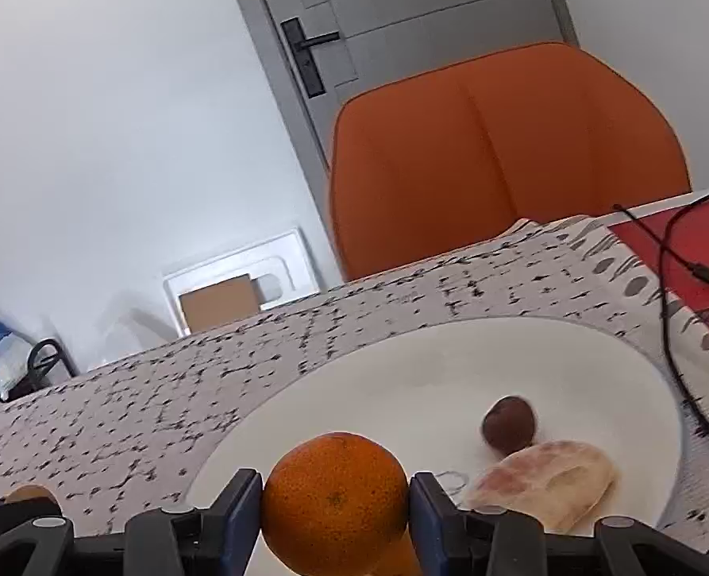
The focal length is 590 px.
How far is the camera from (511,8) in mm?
1527

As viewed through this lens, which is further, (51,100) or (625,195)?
(51,100)

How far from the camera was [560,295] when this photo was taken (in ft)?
1.222

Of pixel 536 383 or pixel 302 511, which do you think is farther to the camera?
pixel 536 383

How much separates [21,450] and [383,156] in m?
0.527

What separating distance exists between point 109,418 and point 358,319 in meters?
0.215

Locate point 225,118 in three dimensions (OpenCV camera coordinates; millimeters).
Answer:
(-371, -496, 1652)

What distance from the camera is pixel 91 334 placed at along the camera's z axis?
1879 millimetres

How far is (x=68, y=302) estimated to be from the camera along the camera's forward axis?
184.1 cm

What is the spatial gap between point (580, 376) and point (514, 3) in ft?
5.177

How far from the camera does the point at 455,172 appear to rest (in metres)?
0.751

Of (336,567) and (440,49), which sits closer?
(336,567)

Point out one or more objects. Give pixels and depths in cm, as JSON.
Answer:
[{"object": "orange", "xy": [336, 512], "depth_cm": 11.3}, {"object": "dark brown fruit", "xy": [509, 425], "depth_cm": 24.2}, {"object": "plate", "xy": [402, 365], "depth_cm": 30.4}]

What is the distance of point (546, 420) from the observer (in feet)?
0.818

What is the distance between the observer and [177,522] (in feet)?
0.294

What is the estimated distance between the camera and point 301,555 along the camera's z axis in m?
0.113

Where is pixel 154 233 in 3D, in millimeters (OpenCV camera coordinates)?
(-618, -177, 1767)

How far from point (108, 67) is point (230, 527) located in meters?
1.803
